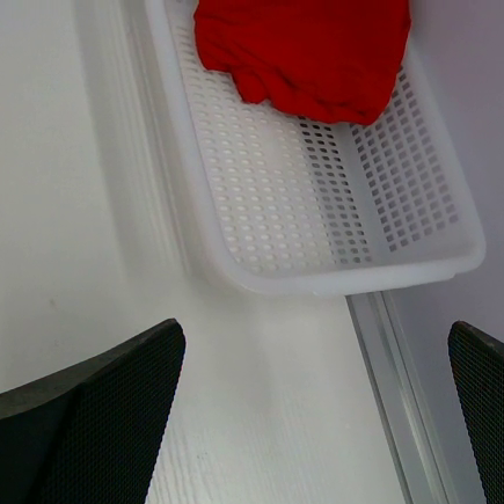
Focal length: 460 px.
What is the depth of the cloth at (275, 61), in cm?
43.4
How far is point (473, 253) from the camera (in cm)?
38.6
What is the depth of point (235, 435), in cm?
32.9
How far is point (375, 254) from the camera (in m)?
0.459
